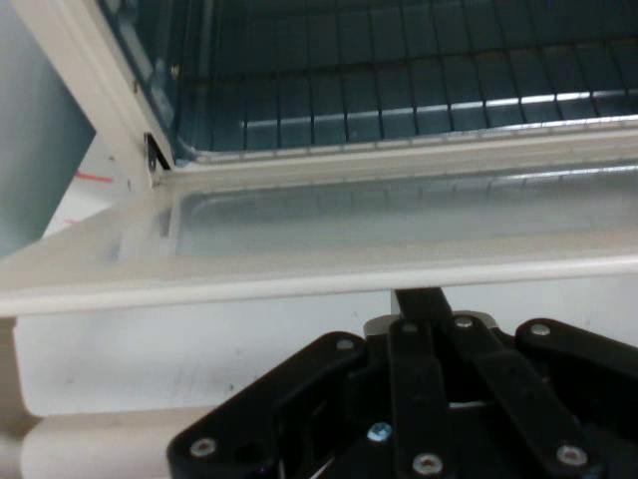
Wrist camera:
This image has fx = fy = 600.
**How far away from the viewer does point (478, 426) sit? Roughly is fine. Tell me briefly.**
From where the picture was taken, point (478, 426) is about 4 in away.

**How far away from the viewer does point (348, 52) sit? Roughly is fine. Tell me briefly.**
From where the picture was taken, point (348, 52) is about 18 in away.

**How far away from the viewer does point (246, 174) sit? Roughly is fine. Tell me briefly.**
From where the picture was taken, point (246, 174) is about 15 in away.

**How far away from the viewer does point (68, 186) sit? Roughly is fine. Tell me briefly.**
From where the picture was taken, point (68, 186) is about 20 in away.

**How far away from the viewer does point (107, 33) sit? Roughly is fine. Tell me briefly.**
From where the picture was taken, point (107, 33) is about 12 in away.

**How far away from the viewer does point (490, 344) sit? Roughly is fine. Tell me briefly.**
From where the picture was taken, point (490, 344) is about 5 in away.

